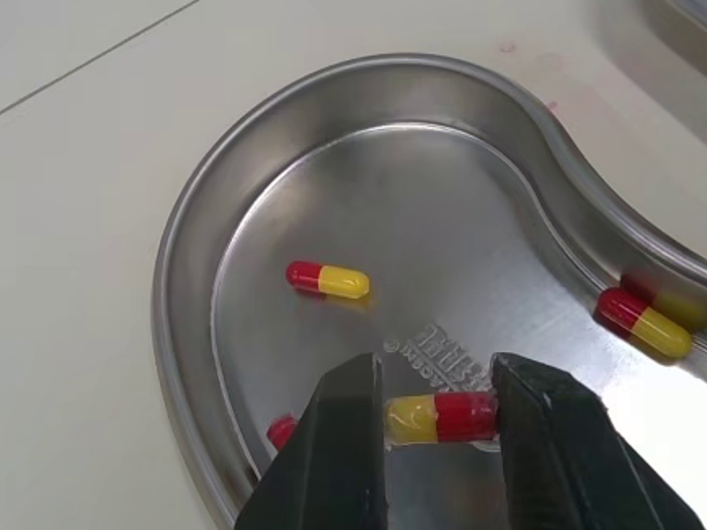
red-yellow capsule position in the image	(443, 416)
